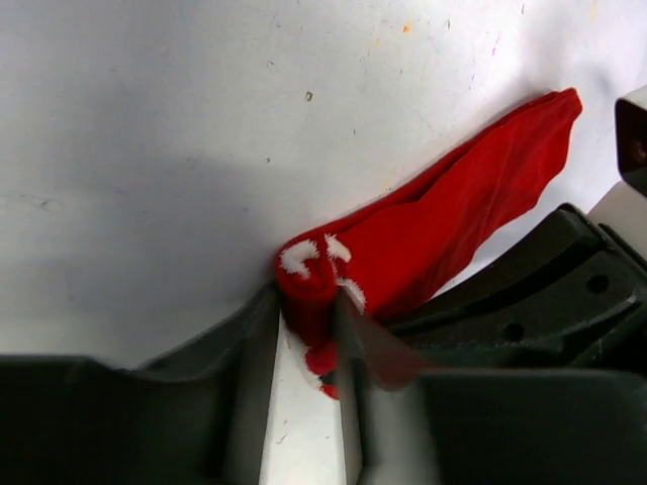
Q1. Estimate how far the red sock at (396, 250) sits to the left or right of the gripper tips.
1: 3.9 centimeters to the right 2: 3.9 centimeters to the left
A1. 1

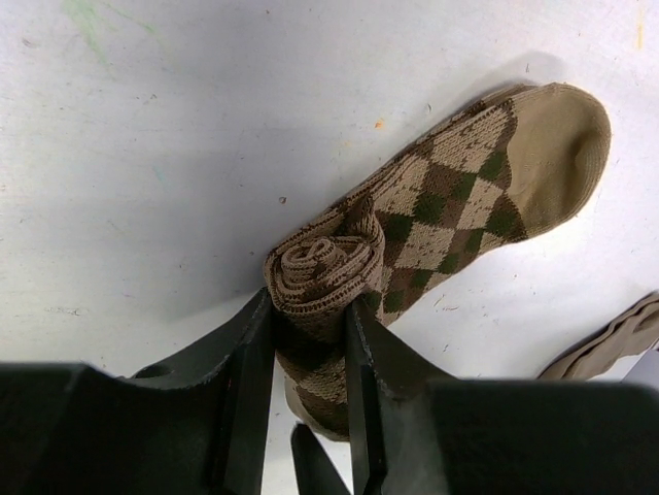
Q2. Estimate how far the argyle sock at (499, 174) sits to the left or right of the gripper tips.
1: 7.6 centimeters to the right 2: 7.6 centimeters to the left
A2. 1

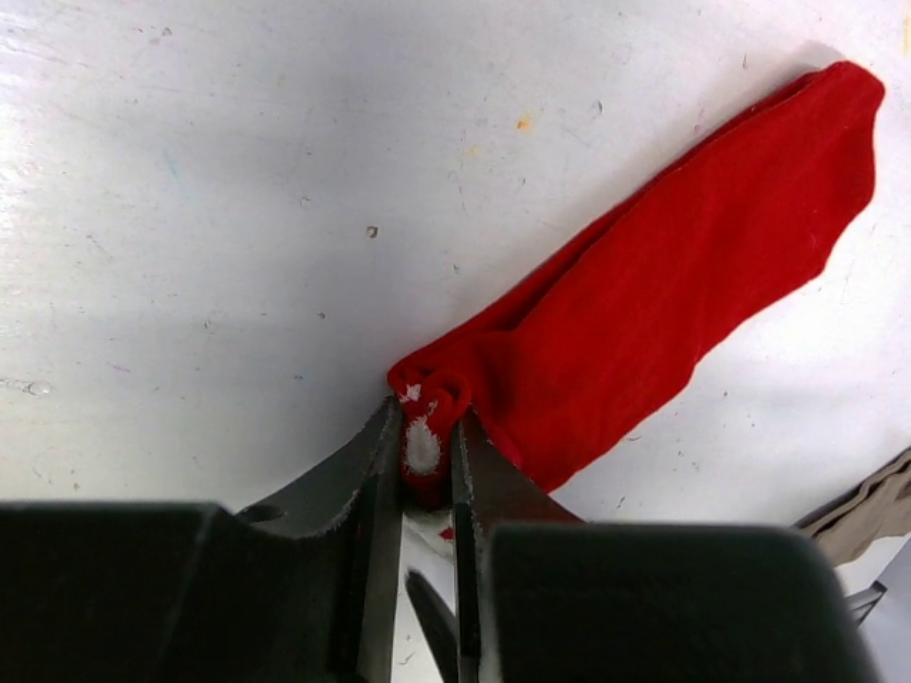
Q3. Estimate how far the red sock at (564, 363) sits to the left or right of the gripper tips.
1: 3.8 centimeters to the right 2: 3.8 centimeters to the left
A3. 1

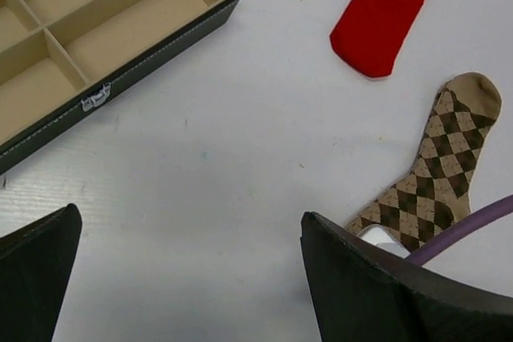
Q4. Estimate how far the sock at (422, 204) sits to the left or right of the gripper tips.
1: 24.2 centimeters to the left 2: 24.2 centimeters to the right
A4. 2

